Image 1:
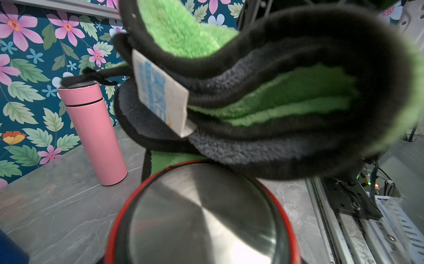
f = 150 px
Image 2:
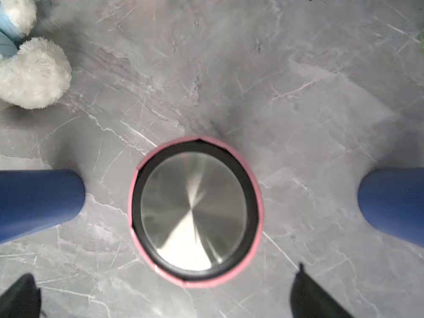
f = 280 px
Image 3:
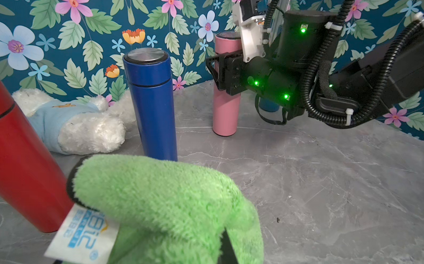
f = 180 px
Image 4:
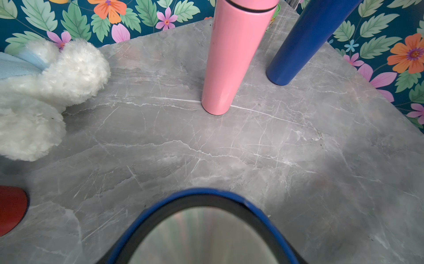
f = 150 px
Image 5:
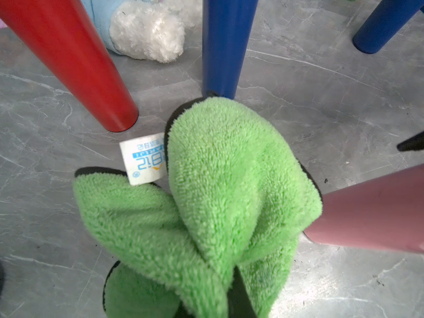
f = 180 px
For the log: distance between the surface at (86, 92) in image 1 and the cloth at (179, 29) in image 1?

28 cm or so.

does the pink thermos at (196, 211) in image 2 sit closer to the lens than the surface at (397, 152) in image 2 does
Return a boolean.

True

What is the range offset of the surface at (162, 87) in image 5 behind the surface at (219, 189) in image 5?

Roughly 27 cm.

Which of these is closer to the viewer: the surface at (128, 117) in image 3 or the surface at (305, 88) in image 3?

The surface at (305, 88) in image 3 is closer.

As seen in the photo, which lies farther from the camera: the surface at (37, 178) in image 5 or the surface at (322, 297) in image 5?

Looks like the surface at (37, 178) in image 5.

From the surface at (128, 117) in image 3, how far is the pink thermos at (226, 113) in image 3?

My estimate is 22 cm.

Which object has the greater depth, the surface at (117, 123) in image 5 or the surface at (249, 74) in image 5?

The surface at (249, 74) in image 5 is further.

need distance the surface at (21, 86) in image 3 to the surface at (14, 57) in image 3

My estimate is 6 cm.

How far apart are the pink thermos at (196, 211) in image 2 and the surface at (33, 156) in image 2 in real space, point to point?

33 cm or so.

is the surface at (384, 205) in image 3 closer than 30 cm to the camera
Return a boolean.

False

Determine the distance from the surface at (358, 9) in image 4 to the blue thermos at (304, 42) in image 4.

Looks like 32 cm.

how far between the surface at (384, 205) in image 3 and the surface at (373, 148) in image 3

roughly 18 cm

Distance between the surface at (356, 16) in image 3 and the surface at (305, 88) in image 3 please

I get 53 cm.

